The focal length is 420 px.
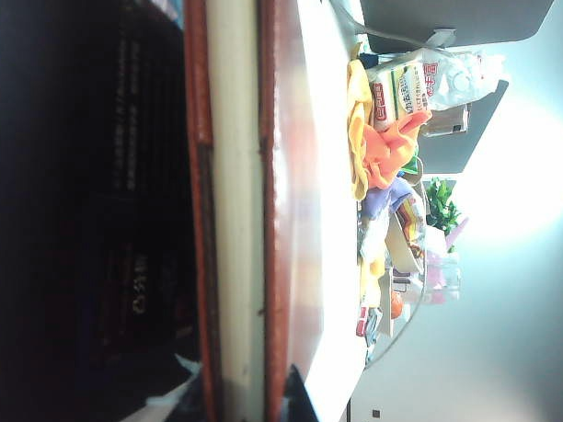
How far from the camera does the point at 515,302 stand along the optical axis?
4.215 m

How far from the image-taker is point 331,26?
0.569 meters

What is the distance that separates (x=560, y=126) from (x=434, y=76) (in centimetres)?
420.8

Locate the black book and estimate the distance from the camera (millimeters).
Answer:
(125, 176), 133 millimeters

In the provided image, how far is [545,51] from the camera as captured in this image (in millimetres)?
4154

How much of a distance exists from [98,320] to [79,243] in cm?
2.4

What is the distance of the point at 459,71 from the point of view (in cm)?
82.8

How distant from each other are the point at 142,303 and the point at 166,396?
1.62 inches

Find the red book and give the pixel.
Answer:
(235, 176)

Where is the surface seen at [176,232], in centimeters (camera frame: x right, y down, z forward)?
(-4.0, 0.8, 16.0)

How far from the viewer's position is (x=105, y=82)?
12.6cm

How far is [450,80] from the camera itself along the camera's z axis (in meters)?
0.827

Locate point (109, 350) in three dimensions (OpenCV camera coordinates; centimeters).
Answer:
(-5.2, 4.2, 12.6)

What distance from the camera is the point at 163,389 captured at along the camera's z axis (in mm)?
153

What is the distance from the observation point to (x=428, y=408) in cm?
439.8

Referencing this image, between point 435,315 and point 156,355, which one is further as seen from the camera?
point 435,315

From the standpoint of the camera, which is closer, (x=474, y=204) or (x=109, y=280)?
(x=109, y=280)

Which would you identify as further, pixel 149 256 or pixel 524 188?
pixel 524 188

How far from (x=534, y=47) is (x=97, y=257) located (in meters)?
5.086
